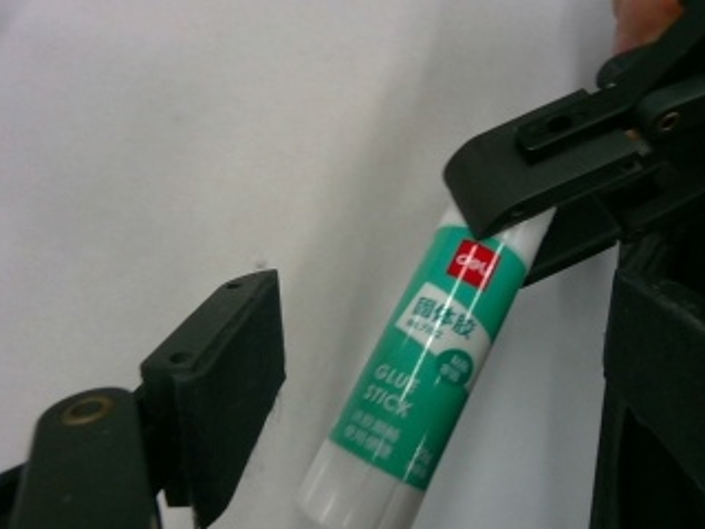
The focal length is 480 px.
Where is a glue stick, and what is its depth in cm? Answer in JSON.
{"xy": [373, 466], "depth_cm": 9.5}
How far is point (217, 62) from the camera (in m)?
0.195
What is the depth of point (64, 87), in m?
0.179
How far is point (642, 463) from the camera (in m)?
0.177
